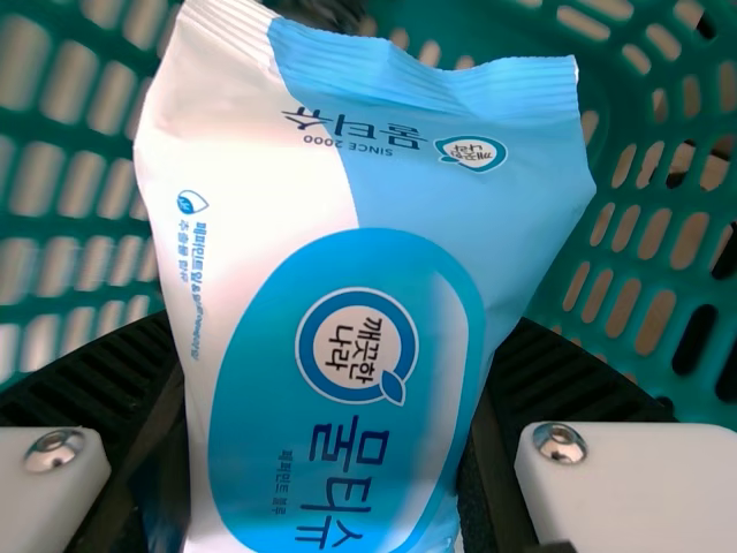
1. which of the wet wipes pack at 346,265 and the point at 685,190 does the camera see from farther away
the point at 685,190
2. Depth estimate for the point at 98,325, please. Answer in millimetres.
211 millimetres
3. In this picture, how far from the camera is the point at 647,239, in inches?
7.2 inches
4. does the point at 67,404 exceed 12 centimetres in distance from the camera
no
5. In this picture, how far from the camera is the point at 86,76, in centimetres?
15.0 centimetres
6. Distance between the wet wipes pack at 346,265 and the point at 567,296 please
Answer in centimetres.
17.9 centimetres
